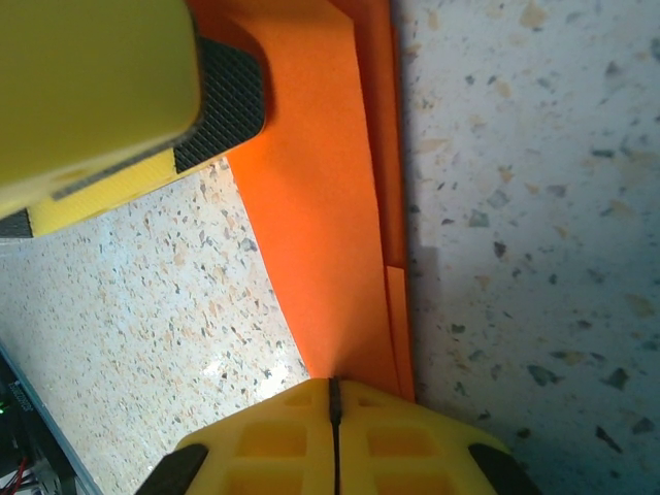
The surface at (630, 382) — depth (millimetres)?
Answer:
Approximately 56 mm.
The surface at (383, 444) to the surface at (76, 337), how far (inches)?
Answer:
Approximately 8.4 in.
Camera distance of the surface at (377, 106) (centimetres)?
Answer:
Approximately 6.7 cm.
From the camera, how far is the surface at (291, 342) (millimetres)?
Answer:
Approximately 102 mm.
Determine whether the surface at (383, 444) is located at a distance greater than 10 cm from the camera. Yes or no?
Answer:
No.
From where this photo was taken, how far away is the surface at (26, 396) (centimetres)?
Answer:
Approximately 35.1 cm.
